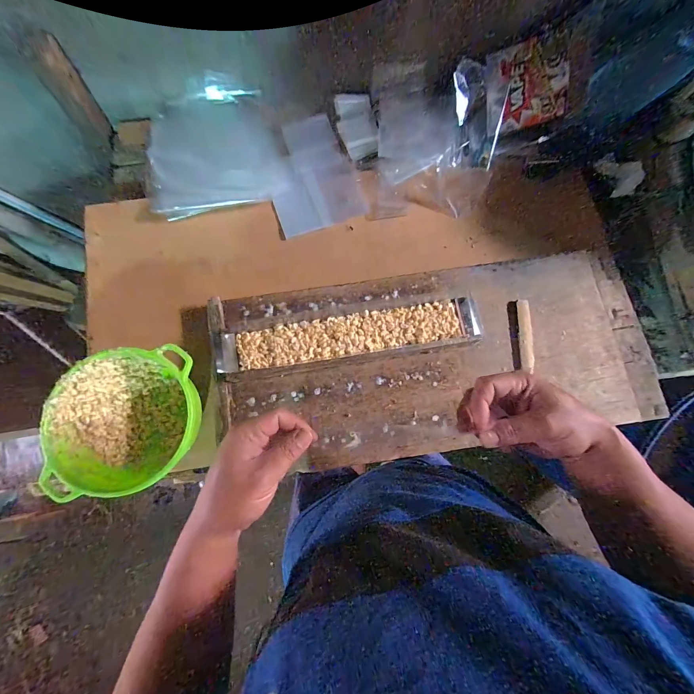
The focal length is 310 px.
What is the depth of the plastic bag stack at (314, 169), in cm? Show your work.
Edges: (294, 121), (328, 227)
Actual size ≈ 23.1 cm
Size in pixels = √((328 − 294)² + (227 − 121)²) = 111 px
Distance = focal length × actual size ÷ size in pixels = 310 × 23.1 ÷ 111 = 64.5 cm
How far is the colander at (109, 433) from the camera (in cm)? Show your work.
Edges: (39, 423), (201, 423)
Actual size ≈ 25.9 cm
Size in pixels = 201 − 39 = 162 px
Distance = focal length × actual size ÷ size in pixels = 310 × 25.9 ÷ 162 = 49.6 cm
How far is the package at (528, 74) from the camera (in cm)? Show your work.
Edges: (562, 26), (489, 136)
Actual size ≈ 24.6 cm
Size in pixels = √((562 − 489)² + (136 − 26)²) = 132 px
Distance = focal length × actual size ÷ size in pixels = 310 × 24.6 ÷ 132 = 57.8 cm
